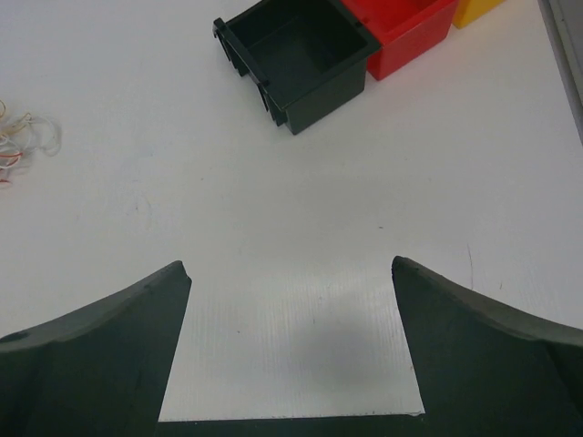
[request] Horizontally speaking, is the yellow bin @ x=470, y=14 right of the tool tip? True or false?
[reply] true
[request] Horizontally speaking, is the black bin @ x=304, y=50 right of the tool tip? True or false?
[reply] true
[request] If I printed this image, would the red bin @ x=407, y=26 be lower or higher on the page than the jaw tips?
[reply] higher
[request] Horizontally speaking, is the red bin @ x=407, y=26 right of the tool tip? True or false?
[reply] true
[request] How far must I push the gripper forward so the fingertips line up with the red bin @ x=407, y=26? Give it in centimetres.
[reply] 29.1
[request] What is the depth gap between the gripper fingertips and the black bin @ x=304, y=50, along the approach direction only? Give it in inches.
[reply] 14.3
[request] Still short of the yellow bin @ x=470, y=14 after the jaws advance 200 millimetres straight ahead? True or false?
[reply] true
